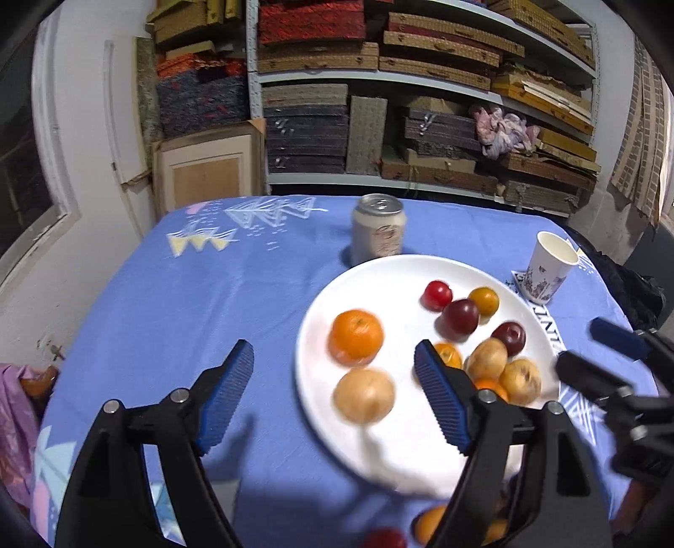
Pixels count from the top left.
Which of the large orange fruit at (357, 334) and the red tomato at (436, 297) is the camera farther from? The farther one is the red tomato.
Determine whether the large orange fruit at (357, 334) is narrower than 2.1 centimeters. No.
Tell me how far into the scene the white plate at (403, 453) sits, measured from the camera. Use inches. About 6.2 inches from the camera.
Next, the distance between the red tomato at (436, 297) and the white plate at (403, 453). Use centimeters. Roughly 16.0 centimeters in a straight line.
